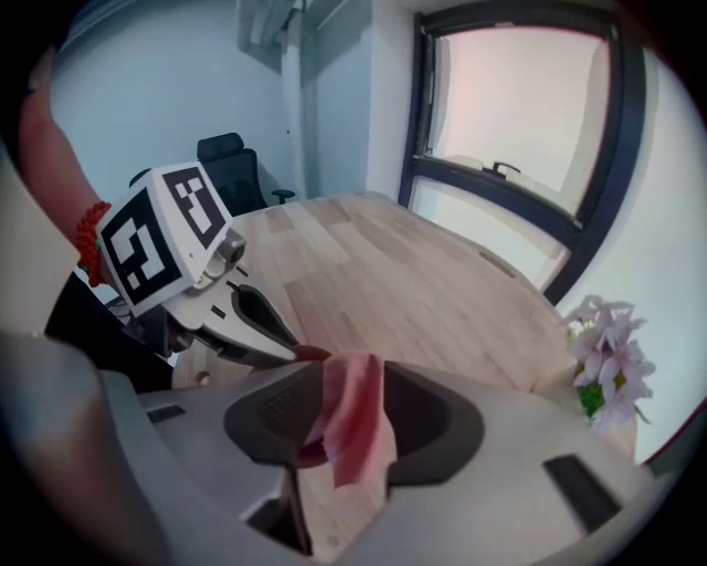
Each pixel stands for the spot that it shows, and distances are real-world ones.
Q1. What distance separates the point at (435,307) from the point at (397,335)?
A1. 9.5 centimeters

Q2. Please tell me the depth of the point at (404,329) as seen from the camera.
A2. 24.7 centimeters

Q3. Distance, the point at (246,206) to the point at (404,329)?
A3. 145.8 centimeters

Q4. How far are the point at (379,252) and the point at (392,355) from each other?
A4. 24.8 centimeters

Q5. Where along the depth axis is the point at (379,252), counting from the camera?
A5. 39.5 centimeters

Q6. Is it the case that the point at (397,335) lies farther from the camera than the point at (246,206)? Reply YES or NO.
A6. NO

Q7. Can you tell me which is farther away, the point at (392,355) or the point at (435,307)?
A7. the point at (435,307)

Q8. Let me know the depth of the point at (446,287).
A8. 31.2 centimeters

